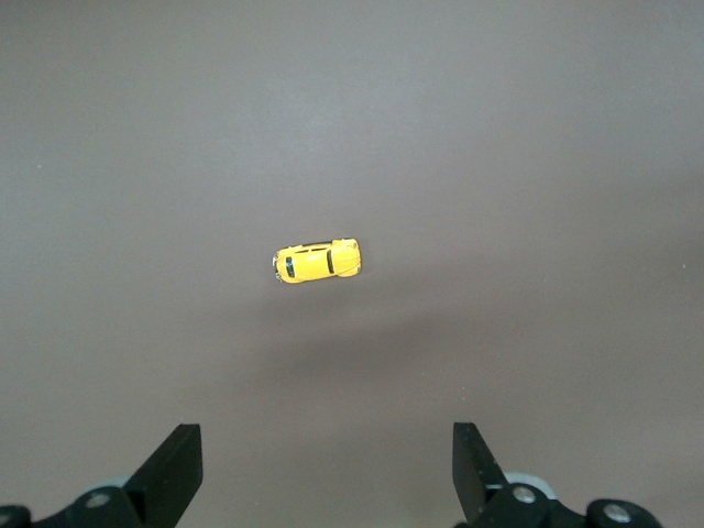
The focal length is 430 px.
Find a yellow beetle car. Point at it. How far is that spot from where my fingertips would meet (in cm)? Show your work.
Where the fingertips would meet: at (328, 429), depth ≈ 16.4 cm
Yellow beetle car: at (304, 263), depth ≈ 51.8 cm
Ahead = object depth − fingertip depth = 51.8 − 16.4 = 35.4 cm
Right of the fingertips ≈ -5.2 cm
Down from the fingertips ≈ -6.9 cm
Straight-line distance = √(ahead² + right² + down²) = √(35.4² + (-5.2)² + (-6.9)²) = 36.4 cm
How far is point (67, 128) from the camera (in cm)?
50.5
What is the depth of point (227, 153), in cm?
51.8
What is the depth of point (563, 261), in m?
0.558
